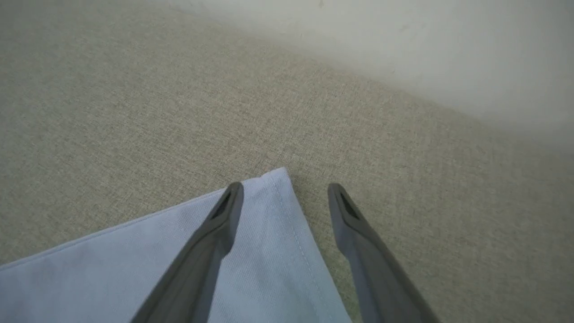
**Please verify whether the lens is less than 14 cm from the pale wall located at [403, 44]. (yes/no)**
no

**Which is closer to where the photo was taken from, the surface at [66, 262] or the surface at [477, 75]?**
It's the surface at [66, 262].

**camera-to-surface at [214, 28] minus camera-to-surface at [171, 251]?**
By about 10.8 cm.

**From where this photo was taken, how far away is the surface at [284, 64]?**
Depth: 22.0 cm.

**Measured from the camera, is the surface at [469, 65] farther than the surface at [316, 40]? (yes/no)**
no

